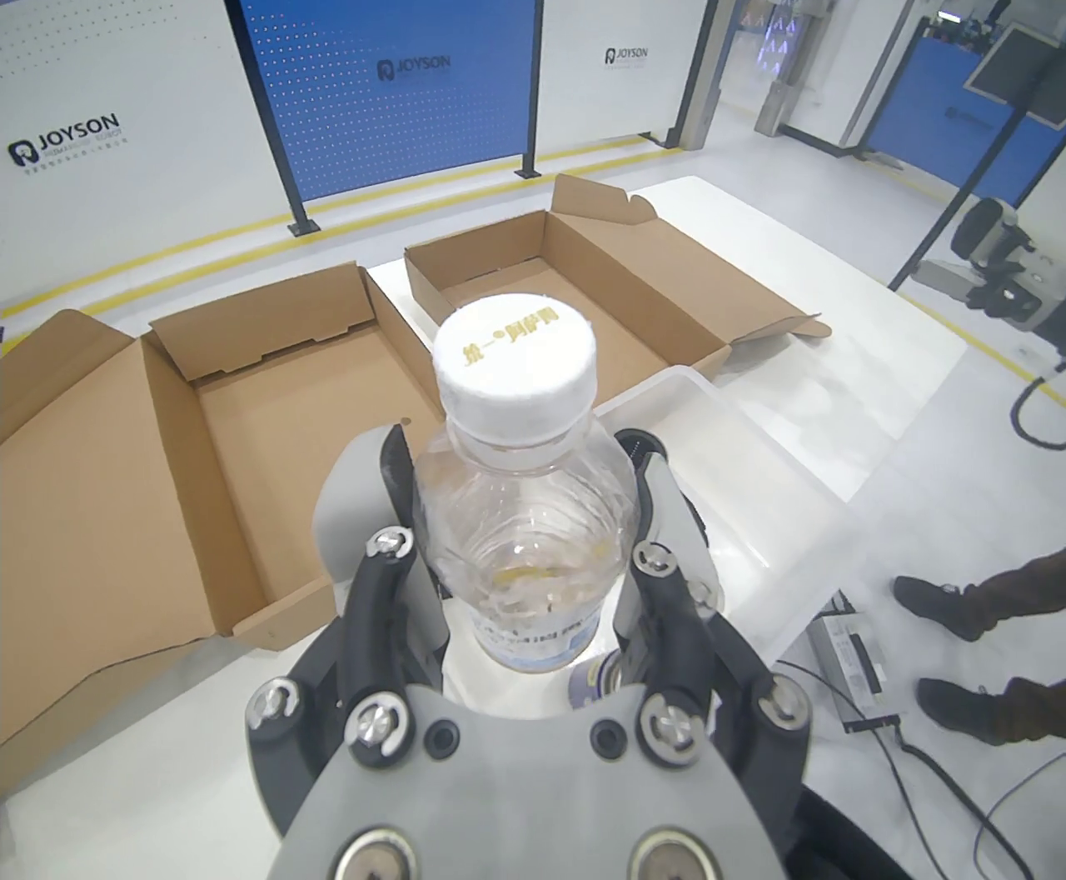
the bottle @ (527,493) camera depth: 9.9 cm.
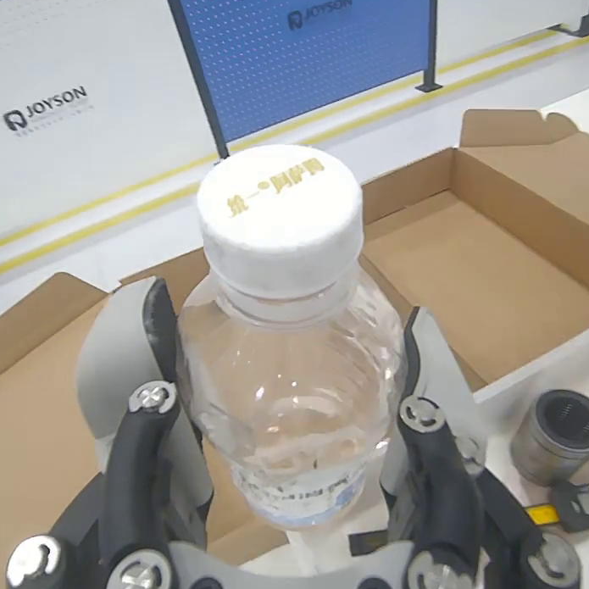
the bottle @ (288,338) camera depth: 10.0 cm.
